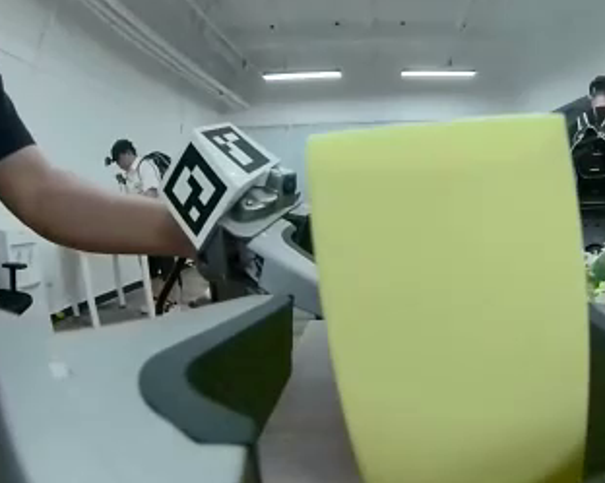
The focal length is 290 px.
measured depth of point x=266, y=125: 5.6 metres
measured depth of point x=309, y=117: 5.4 metres
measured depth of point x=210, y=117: 5.7 metres
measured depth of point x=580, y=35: 1.8 metres
